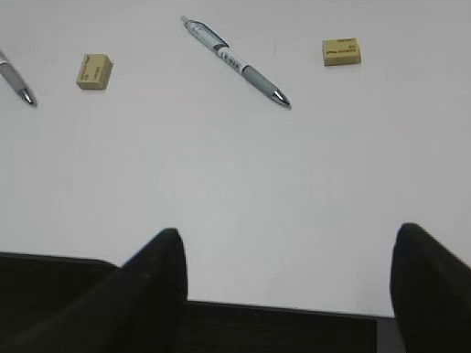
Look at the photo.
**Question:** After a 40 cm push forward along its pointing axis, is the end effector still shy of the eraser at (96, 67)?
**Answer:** No

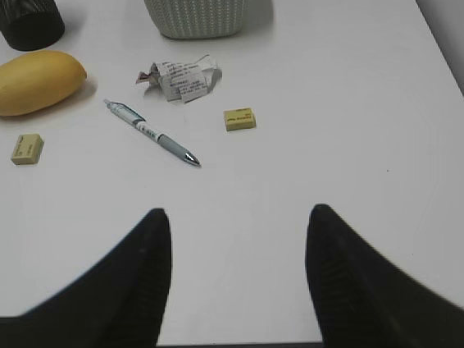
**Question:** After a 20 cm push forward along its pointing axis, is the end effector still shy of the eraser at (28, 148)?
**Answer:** Yes

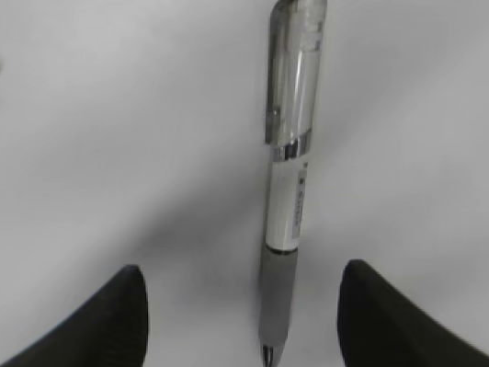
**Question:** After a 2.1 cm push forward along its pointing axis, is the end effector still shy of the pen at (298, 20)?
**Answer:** Yes

